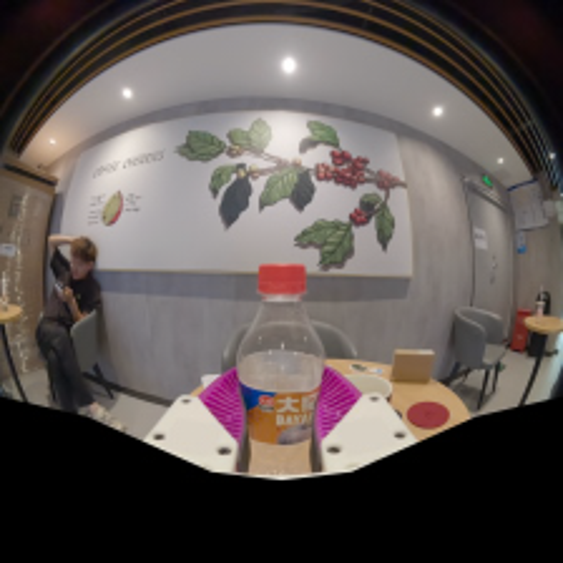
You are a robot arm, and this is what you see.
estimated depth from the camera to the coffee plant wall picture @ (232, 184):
50.0 inches
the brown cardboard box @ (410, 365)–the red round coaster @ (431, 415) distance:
6.7 inches
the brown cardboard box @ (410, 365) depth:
16.7 inches
